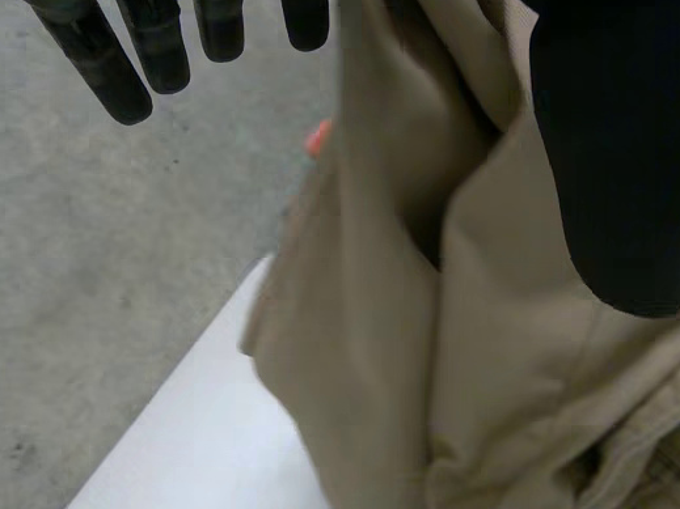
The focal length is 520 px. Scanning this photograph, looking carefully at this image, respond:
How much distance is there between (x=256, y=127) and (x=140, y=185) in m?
0.31

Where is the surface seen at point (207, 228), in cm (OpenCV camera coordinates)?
(-20.9, -4.2, 80.2)

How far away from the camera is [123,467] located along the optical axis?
51.0 cm

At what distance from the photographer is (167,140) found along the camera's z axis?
2.616 feet

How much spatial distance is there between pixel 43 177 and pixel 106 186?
0.273ft

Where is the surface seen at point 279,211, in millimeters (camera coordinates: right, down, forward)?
(-111, -80, 944)

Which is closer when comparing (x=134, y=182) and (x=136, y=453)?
(x=136, y=453)

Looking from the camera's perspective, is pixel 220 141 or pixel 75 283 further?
pixel 220 141

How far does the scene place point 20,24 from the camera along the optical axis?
66.7 cm

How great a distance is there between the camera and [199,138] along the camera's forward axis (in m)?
0.85

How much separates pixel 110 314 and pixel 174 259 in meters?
0.13

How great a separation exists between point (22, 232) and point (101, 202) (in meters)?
0.11

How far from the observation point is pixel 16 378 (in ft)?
1.75

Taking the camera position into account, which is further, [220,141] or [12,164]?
[220,141]

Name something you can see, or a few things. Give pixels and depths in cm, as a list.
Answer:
- mottled grey concrete floor (59, 317): 58.7 cm

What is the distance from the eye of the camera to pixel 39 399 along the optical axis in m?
0.54

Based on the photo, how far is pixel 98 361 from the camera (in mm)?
604

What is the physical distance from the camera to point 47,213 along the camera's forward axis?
61.5 centimetres
